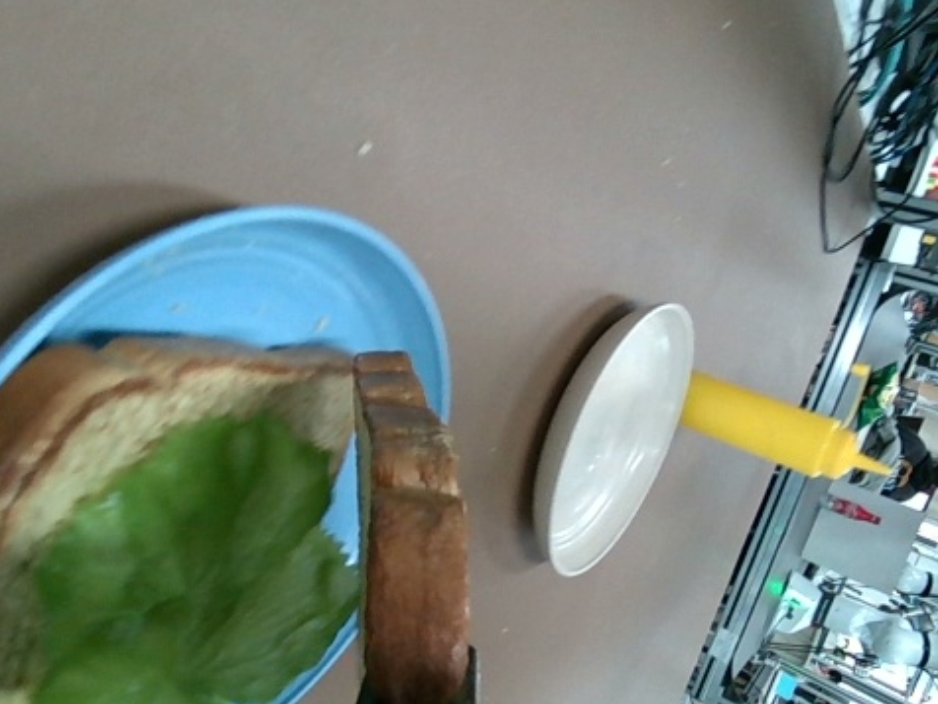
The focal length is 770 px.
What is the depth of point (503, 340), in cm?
39.9
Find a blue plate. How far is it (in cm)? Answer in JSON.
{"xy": [259, 255], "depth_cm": 23.3}
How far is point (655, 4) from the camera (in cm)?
40.6
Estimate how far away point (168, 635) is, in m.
0.216
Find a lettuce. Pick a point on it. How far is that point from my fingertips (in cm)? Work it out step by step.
Where the fingertips would meet: at (421, 690), depth ≈ 16.4 cm
Lettuce: at (188, 588), depth ≈ 21.6 cm
Ahead = object depth - fingertip depth = 21.6 - 16.4 = 5.2 cm
Right of the fingertips ≈ -6.9 cm
Down from the fingertips ≈ -0.9 cm
Distance = √(ahead² + right² + down²) = √(5.2² + (-6.9)² + (-0.9)²) = 8.7 cm
